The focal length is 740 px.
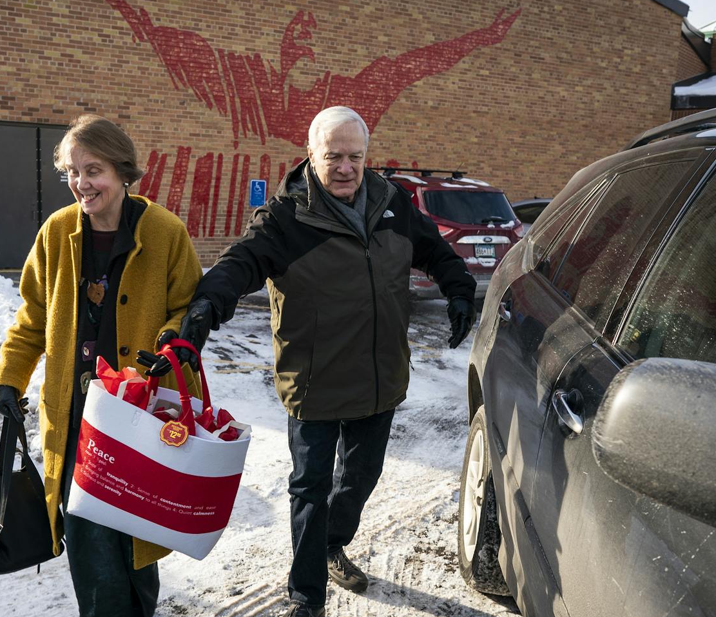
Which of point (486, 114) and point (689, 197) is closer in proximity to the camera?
point (689, 197)

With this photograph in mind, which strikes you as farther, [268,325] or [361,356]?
[268,325]

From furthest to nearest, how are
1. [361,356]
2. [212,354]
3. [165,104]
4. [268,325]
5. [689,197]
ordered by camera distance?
[165,104] → [268,325] → [212,354] → [361,356] → [689,197]

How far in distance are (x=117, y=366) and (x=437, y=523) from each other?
6.74ft

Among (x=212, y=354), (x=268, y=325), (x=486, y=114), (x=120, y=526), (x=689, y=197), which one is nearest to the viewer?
(x=689, y=197)

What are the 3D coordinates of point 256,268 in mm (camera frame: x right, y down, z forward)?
(-365, -143, 2672)

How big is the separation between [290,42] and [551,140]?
232 inches

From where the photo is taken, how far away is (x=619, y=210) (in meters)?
2.39

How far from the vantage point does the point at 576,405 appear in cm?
184

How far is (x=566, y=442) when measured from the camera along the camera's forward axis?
1849mm

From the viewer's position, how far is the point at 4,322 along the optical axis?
6.30 metres

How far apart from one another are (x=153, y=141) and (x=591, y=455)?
1157 centimetres

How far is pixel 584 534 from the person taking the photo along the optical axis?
63.9 inches

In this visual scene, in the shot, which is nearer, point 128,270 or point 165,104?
point 128,270

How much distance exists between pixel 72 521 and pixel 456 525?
210cm

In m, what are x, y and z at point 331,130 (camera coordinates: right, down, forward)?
(-0.10, -0.65, 2.72)

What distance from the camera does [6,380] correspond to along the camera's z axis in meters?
2.57

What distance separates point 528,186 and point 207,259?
22.7 feet

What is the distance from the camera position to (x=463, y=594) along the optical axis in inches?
127

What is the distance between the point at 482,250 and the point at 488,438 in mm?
6457

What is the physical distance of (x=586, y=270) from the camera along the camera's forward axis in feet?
7.92

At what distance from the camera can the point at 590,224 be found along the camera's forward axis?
2.61 m

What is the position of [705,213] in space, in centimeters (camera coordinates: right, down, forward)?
(87, -24, 184)
